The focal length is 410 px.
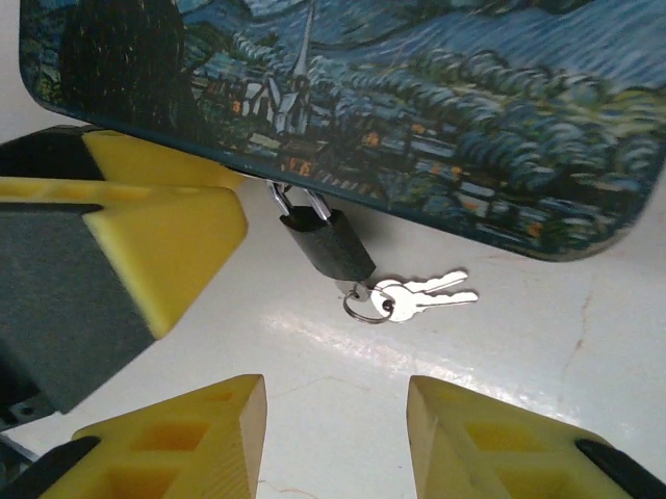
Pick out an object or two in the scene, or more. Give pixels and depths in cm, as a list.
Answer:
- small black padlock [325, 246]: 14.7 cm

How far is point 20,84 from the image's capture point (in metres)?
0.24

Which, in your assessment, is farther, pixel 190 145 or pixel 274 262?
pixel 274 262

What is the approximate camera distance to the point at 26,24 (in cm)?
12.5

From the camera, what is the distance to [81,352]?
0.322ft

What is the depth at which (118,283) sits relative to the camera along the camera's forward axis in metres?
0.09

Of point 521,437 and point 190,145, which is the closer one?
point 521,437

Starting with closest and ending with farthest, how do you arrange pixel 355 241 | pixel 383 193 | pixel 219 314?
1. pixel 383 193
2. pixel 355 241
3. pixel 219 314

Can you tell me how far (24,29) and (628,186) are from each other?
16.7 centimetres

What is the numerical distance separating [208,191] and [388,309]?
0.10 m

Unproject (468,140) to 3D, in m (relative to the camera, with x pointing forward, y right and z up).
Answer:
(0.082, 0.028, 0.022)

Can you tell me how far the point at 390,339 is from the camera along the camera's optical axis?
0.17 meters

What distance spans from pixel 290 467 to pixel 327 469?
2.1 centimetres

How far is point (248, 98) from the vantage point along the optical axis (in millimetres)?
100

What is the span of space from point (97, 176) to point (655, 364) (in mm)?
217

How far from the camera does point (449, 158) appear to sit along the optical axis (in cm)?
8.4

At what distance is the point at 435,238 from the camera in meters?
0.16

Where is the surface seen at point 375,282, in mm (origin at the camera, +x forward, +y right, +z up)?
(174, 19, -14)
